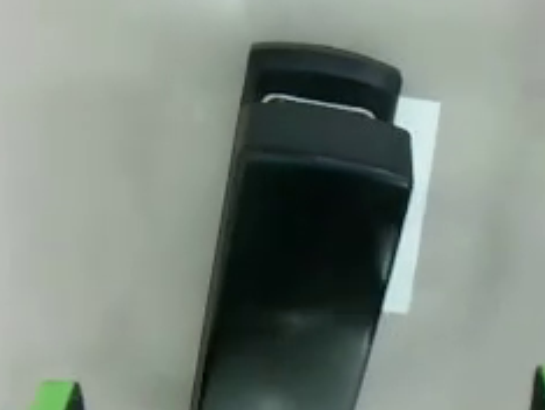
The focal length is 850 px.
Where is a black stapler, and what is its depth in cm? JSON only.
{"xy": [292, 385], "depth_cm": 14.8}
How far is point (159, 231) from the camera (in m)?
0.189
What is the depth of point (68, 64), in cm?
18.2
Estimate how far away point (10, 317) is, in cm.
19.3
